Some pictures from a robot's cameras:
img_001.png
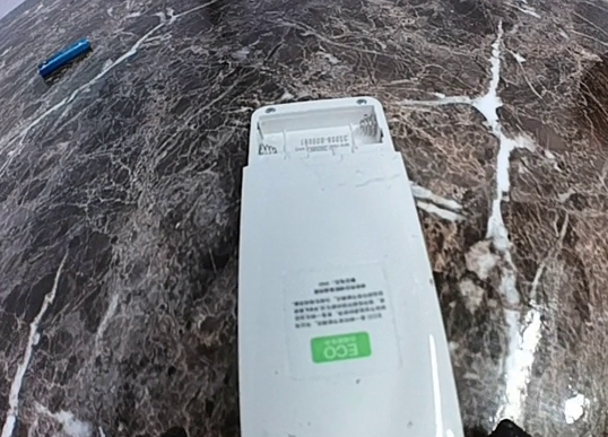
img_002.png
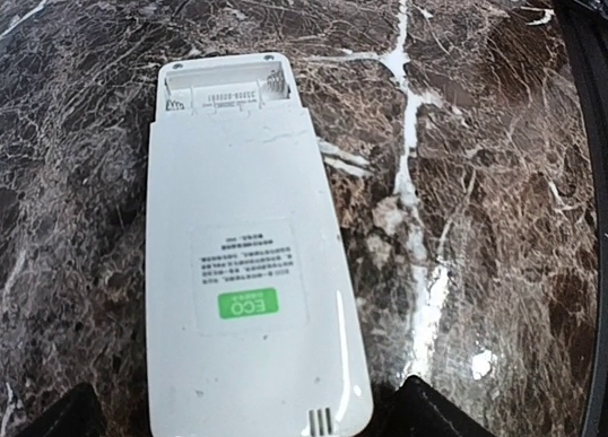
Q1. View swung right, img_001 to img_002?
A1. yes

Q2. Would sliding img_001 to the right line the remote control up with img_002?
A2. no

